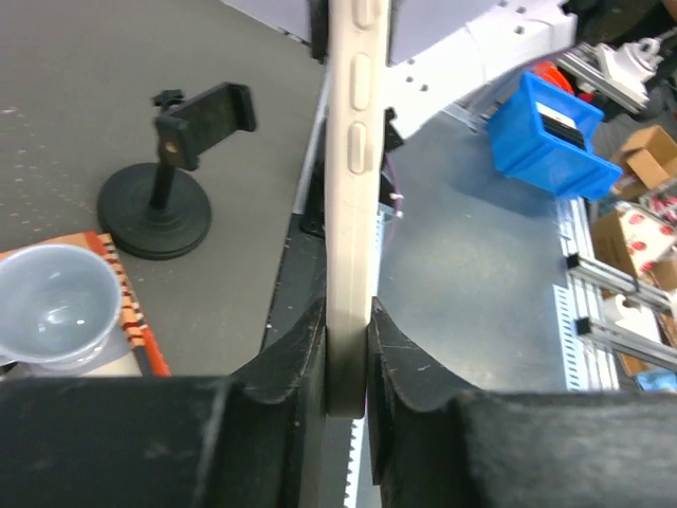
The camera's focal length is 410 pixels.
How far are the spot at (x=341, y=484) and the spot at (x=574, y=296) from each other? Answer in a sentence. -> A string stretched from the spot at (x=341, y=484) to the spot at (x=574, y=296) would measure 527 millimetres.
How far are the spot at (x=510, y=239) and the spot at (x=181, y=129) from each other? Answer in a sentence. -> A string stretched from the spot at (x=510, y=239) to the spot at (x=181, y=129) would measure 590 millimetres.
How far are the spot at (x=166, y=330) and the spot at (x=44, y=375) from each other? Answer in a sentence. -> A string stretched from the spot at (x=166, y=330) to the spot at (x=44, y=375) would measure 101 millimetres.
Is the spot at (x=574, y=296) more than 300 millimetres from where the picture was taken? -> Yes.
what depth is the spot at (x=341, y=484) at
Answer in a sentence. -> Looking through the camera, the spot at (x=341, y=484) is about 414 millimetres away.
The spot at (x=44, y=375) or the spot at (x=181, y=129), farther from camera? Answer in a sentence. -> Of the two, the spot at (x=44, y=375) and the spot at (x=181, y=129), the farther is the spot at (x=44, y=375).
